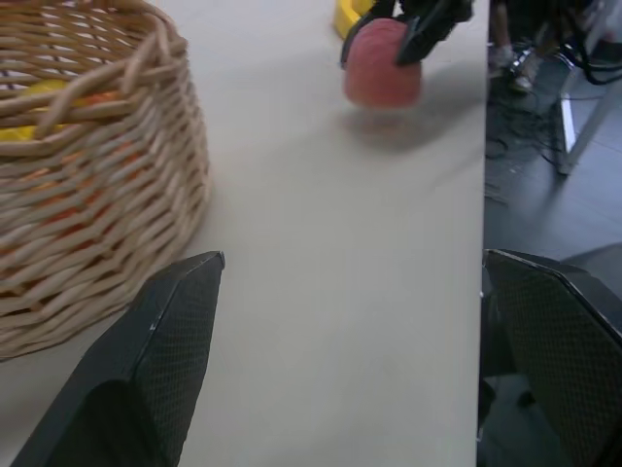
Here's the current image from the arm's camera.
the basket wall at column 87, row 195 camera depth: 0.141 m.
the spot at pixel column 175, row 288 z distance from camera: 0.072 m.
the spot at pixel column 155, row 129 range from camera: 0.159 m.
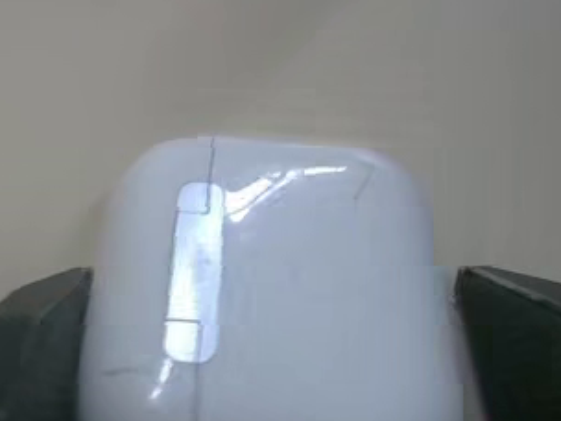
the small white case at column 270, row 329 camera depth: 0.084 m.
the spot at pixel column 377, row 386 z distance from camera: 0.081 m.
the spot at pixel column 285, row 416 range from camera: 0.077 m.
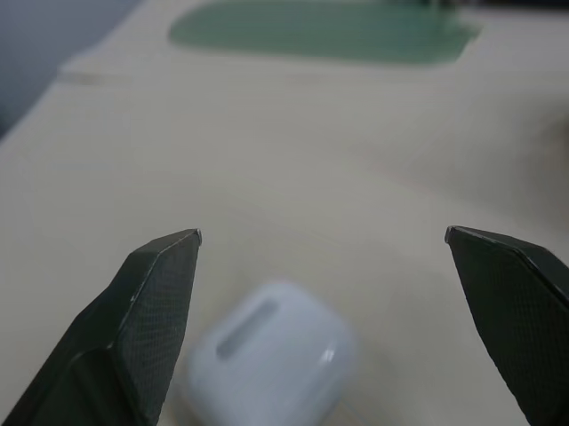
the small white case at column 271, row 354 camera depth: 0.106 m.
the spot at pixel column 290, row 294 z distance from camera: 0.119 m.
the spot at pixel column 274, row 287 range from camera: 0.121 m.
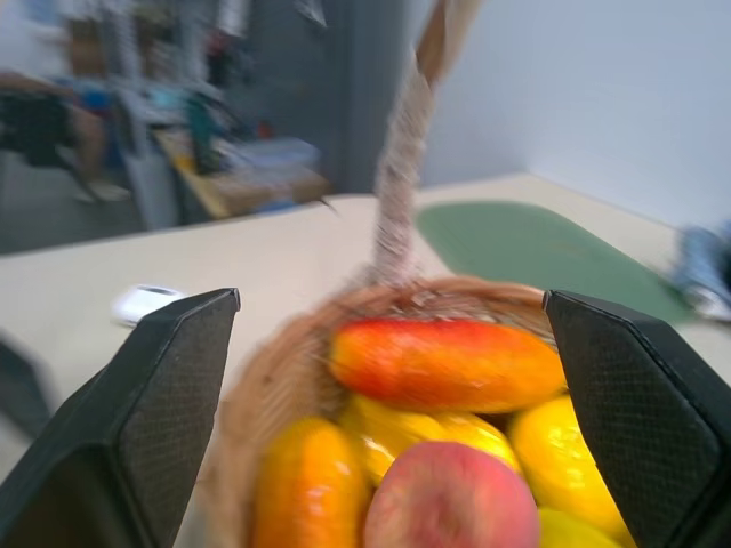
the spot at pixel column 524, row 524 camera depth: 0.149 m.
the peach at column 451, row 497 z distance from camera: 0.152 m.
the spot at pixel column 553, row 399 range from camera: 0.225 m.
